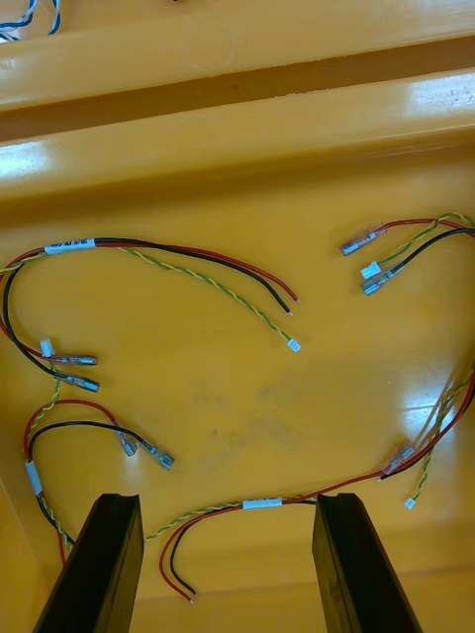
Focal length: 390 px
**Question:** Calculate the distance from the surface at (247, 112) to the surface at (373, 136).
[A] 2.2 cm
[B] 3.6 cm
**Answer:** B

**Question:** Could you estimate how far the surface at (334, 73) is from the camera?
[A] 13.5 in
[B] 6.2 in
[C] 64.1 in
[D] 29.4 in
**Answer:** B

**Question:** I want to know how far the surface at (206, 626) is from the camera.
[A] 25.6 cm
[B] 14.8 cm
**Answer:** A

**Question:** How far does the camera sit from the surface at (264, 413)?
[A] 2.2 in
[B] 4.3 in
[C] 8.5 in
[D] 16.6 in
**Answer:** C

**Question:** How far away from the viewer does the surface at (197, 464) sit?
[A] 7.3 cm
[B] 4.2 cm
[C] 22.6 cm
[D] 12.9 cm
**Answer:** C

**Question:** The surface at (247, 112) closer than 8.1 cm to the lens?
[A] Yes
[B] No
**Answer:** B

